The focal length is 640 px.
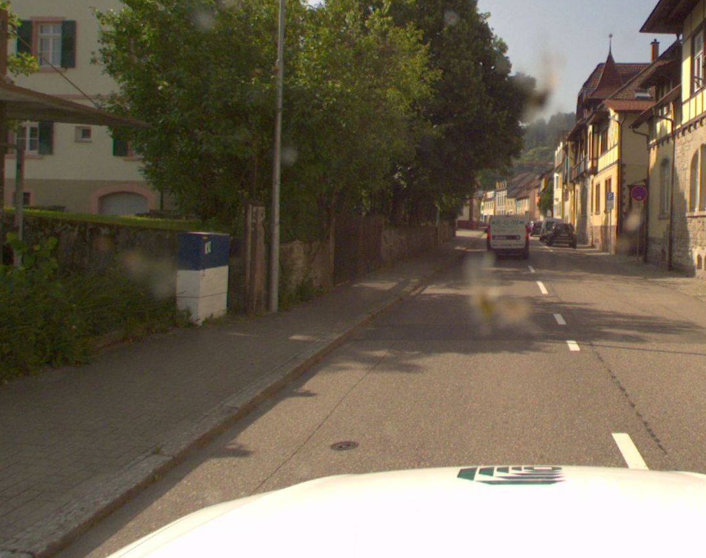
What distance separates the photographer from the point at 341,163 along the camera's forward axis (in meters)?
12.0

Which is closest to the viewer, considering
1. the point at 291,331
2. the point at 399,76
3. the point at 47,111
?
the point at 291,331

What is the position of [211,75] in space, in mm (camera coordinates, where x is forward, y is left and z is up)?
(10121, 2024, 3028)

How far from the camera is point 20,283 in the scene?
7017mm

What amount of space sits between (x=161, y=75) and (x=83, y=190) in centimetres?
1639

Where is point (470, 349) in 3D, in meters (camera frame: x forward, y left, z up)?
(7.54, -1.42, -0.82)

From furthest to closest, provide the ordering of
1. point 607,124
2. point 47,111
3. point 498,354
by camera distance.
1. point 607,124
2. point 47,111
3. point 498,354

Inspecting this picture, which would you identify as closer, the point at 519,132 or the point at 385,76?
the point at 385,76

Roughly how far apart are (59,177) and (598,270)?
63.7 ft

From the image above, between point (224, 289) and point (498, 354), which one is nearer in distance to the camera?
point (498, 354)

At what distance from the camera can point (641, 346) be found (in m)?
7.39

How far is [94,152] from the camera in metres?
25.5

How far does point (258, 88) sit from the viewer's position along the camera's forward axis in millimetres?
9566

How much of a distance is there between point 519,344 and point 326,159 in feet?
15.0

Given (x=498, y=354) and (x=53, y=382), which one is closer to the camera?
(x=53, y=382)

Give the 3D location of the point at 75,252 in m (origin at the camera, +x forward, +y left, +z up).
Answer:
(11.47, 4.21, 0.46)

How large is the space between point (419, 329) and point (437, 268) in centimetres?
1057

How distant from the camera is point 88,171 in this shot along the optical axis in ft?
83.9

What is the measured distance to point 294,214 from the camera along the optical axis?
38.3 feet

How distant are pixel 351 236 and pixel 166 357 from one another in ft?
28.2

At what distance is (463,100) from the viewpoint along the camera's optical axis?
74.9 ft

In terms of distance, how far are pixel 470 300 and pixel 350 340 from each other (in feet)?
13.9

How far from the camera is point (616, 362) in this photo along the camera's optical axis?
6559 millimetres
